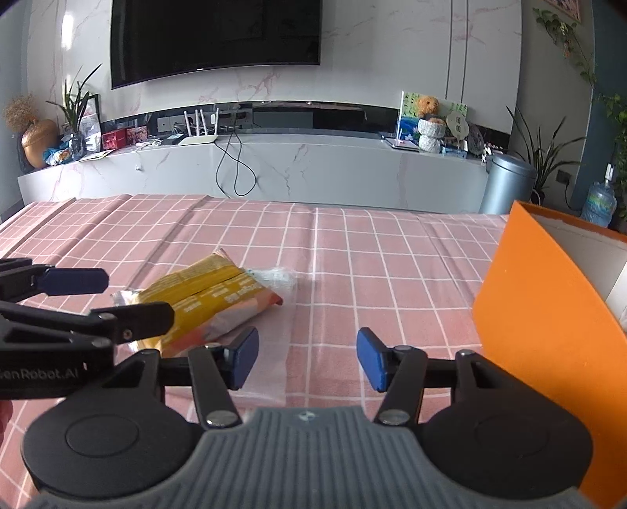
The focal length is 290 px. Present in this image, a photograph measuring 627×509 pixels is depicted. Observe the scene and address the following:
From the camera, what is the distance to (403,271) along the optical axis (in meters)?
0.305

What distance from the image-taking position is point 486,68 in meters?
1.146

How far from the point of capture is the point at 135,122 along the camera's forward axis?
1433mm

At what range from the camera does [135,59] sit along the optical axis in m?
1.120

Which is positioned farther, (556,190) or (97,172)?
(556,190)

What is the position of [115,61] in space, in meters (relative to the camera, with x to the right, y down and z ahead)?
(-1.116, -1.172, 1.105)

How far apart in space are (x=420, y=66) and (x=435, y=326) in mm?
1543

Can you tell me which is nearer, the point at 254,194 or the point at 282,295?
the point at 282,295

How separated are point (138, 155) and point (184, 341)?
1532 millimetres

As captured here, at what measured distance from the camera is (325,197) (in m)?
1.424

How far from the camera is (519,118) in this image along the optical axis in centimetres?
128.1

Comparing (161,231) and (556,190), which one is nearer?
(161,231)

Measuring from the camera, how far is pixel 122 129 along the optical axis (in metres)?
1.447

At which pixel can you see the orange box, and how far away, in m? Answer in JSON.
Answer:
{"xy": [541, 313], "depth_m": 0.143}

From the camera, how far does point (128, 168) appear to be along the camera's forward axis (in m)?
1.344

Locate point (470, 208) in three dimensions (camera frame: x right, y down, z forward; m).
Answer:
(0.876, -0.301, 1.401)

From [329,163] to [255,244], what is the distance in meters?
1.091

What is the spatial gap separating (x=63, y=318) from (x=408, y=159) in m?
1.430
